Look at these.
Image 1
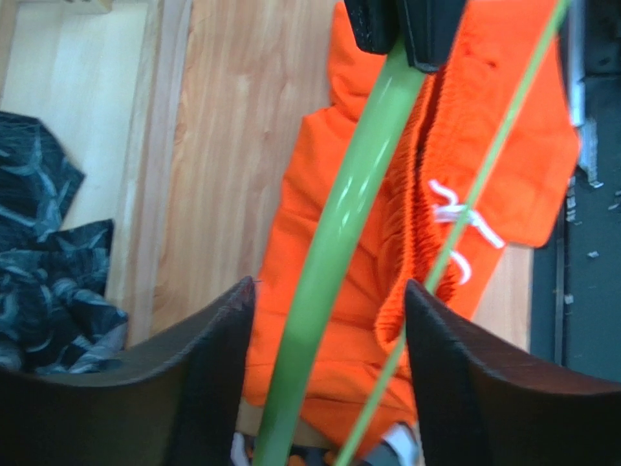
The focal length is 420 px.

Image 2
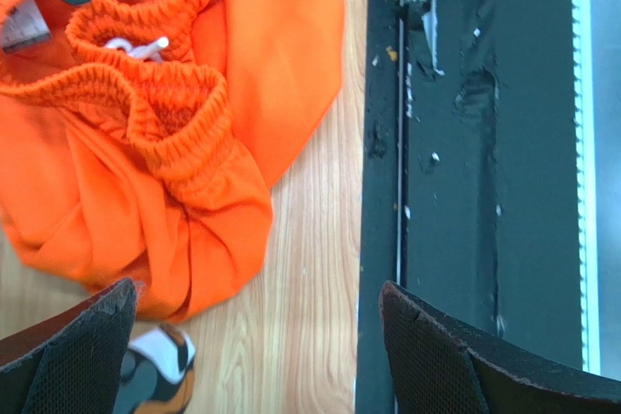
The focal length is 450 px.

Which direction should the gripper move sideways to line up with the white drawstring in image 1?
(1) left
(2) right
2
